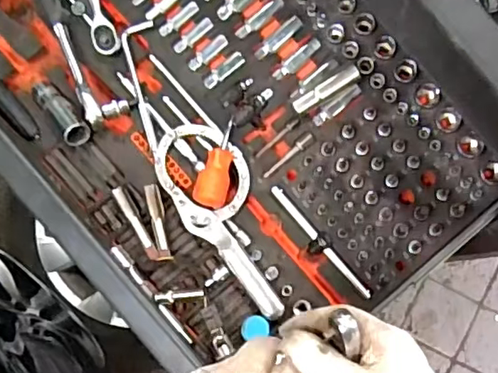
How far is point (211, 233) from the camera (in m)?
0.587
